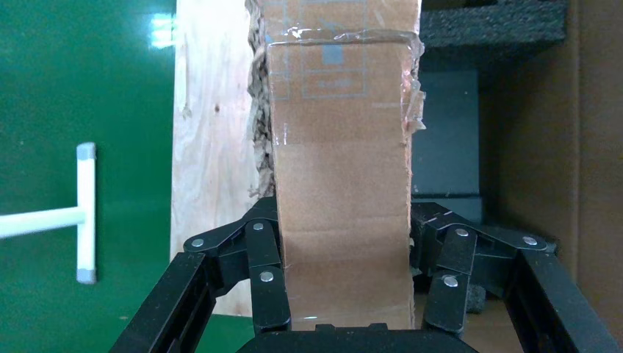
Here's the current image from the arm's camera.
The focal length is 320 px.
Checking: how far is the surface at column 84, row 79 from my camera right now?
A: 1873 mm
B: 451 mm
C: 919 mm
B: 451 mm
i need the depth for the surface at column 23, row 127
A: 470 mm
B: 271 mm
A: 470 mm
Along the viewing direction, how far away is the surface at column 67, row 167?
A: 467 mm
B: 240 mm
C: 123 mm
A: 467 mm
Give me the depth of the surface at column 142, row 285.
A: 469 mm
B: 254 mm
A: 469 mm
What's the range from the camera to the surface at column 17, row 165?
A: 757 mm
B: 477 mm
B: 477 mm
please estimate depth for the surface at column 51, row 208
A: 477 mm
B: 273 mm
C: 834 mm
A: 477 mm
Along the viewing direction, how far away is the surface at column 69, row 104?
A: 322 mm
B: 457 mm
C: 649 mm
B: 457 mm
